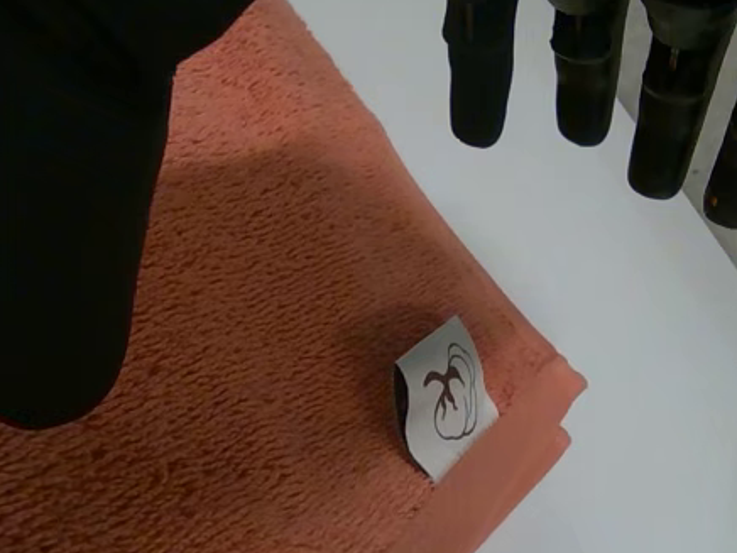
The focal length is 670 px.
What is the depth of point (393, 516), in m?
0.154
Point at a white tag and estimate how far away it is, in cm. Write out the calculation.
Position in the image: (445, 399)
Opposite edges: (422, 341), (460, 455)
Size in the image = √((460 - 422)² + (455 - 341)²) = 120 px
Real size ≈ 3.2 cm
Depth = focal length · real size / size in the image = 670 · 3.2 / 120 = 17.9 cm
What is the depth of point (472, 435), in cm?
18.8
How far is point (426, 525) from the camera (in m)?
0.161
